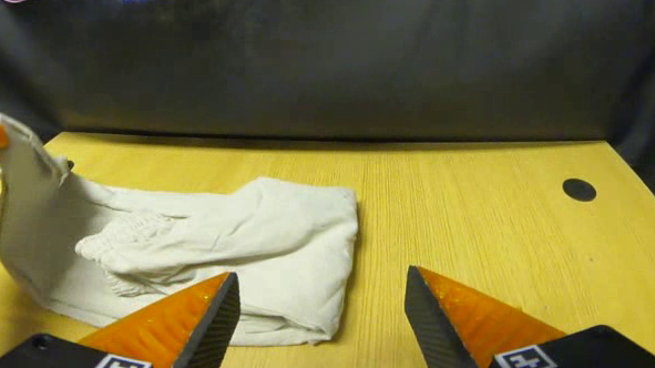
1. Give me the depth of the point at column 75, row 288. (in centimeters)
About 32.6 centimeters
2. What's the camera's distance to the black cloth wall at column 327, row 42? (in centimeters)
About 44.2 centimeters
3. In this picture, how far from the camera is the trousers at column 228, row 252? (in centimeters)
About 33.1 centimeters
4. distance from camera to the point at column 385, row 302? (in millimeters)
About 335 millimeters
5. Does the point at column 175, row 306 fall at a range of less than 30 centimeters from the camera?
Yes
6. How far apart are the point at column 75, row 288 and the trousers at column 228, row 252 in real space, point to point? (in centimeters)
About 21.1 centimeters
